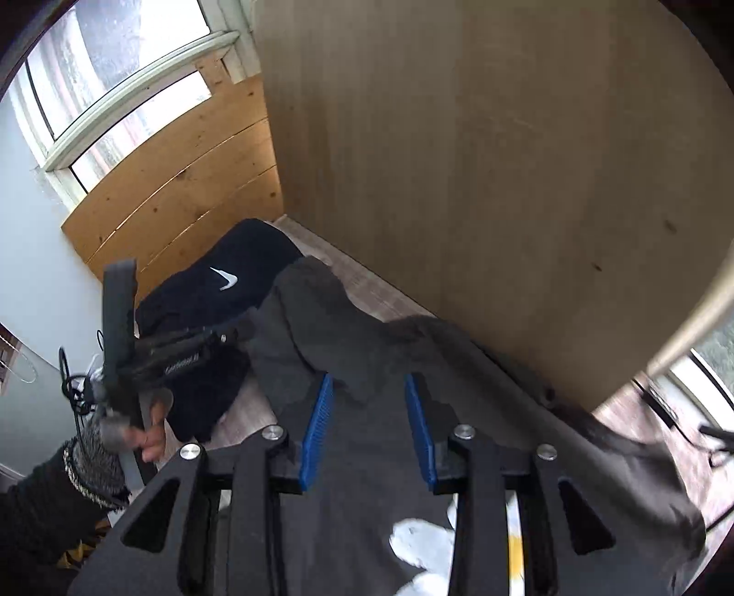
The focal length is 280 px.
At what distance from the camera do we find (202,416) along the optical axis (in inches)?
10.47

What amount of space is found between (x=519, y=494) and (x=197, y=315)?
353 mm

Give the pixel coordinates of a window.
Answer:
[115,83]

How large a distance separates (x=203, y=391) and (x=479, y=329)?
1.011 ft

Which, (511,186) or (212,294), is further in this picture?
(212,294)

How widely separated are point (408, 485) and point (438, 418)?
0.586 ft

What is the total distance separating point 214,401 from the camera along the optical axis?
10.85 inches

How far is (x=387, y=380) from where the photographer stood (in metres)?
0.275

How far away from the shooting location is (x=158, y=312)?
1.054 ft

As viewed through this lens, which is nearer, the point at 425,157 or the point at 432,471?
the point at 432,471

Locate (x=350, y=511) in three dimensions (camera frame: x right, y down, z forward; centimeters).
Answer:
(-1.6, 18.9, 20.6)

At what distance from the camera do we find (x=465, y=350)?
268 mm

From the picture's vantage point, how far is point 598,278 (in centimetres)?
14.4

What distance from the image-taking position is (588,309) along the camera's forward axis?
6.37 inches

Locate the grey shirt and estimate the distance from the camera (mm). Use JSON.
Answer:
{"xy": [358, 459], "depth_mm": 235}

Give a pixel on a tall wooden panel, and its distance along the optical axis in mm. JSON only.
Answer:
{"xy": [482, 184], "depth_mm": 180}

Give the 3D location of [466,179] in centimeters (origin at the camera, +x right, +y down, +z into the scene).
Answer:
(7.4, -9.3, 18.8)

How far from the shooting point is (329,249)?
0.401 metres

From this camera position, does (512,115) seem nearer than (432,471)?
No
